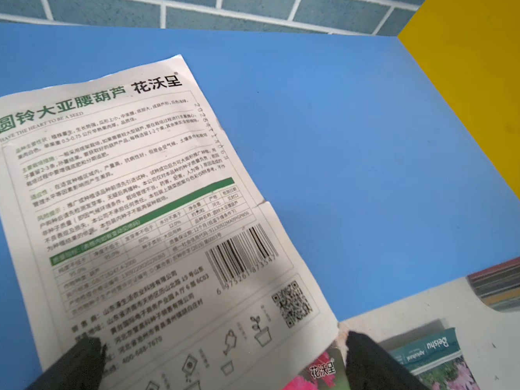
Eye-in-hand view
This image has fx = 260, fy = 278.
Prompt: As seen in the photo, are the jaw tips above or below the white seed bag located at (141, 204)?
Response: below

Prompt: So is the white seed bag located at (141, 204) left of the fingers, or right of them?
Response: left

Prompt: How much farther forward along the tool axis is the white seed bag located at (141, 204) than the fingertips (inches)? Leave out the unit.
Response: 1.7

